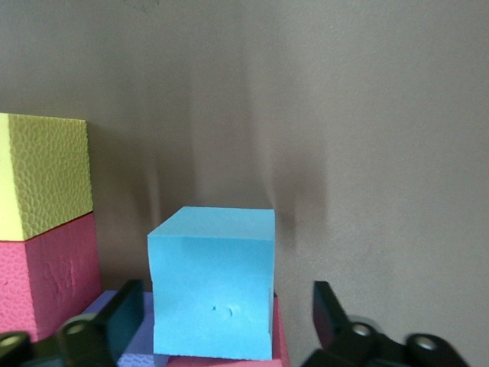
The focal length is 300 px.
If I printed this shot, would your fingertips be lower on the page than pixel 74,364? no
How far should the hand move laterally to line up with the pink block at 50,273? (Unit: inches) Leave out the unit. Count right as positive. -3.7
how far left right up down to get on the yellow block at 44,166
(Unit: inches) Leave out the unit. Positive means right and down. (-3.8, -2.9)
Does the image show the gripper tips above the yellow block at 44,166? no
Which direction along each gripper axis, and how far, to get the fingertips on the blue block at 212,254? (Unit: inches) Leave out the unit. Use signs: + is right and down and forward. (-0.2, -1.4, -1.3)
